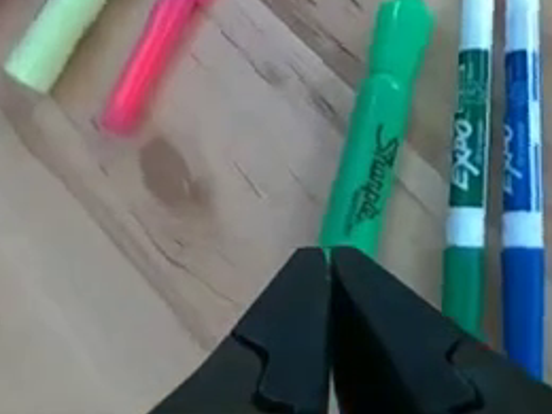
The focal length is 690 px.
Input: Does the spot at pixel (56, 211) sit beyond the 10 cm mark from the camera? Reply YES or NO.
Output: YES
